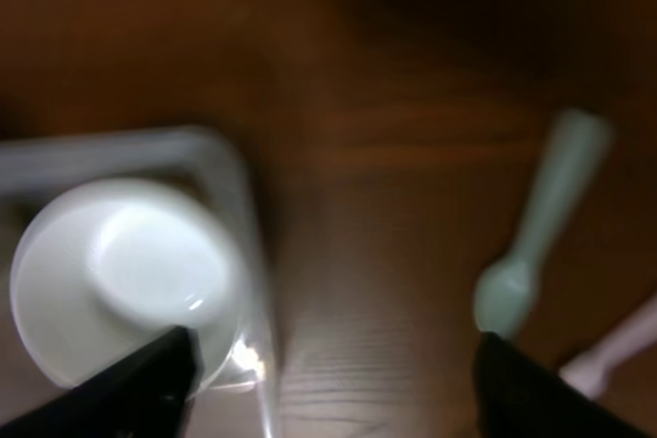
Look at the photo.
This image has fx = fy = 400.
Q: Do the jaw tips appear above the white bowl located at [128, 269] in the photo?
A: No
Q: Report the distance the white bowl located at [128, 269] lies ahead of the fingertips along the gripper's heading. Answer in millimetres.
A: 109 millimetres
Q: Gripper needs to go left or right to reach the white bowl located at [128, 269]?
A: Left
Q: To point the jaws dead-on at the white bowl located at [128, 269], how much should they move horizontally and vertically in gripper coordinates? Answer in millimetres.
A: 110 millimetres left and 43 millimetres down
